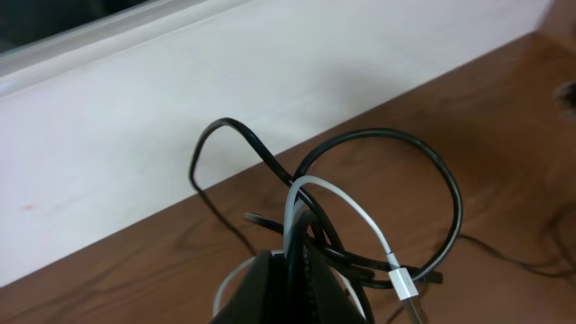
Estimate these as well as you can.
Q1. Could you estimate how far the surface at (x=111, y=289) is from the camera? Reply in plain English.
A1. 56.4 centimeters from the camera.

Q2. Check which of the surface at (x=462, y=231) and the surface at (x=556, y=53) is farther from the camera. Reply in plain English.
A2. Looks like the surface at (x=556, y=53).

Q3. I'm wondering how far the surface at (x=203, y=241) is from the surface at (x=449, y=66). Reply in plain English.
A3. Somewhere around 74.0 centimeters.

